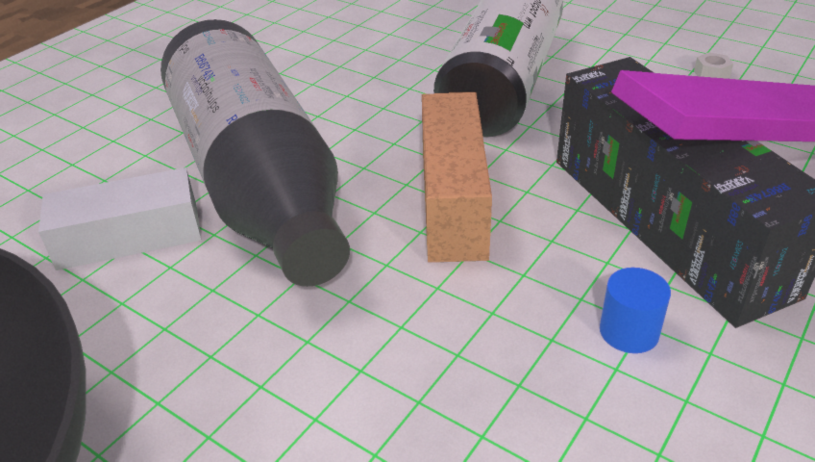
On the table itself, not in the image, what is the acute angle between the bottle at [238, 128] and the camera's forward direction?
23°
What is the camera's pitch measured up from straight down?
50°
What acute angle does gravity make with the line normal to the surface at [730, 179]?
0°
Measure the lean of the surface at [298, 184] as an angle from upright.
62°
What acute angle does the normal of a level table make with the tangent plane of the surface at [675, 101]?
74°
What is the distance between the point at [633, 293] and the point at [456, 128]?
124 mm
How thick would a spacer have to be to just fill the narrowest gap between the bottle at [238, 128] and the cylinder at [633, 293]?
107 mm
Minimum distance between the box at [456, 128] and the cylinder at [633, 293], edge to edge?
59 mm
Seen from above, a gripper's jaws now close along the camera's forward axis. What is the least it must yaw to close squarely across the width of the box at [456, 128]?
89°
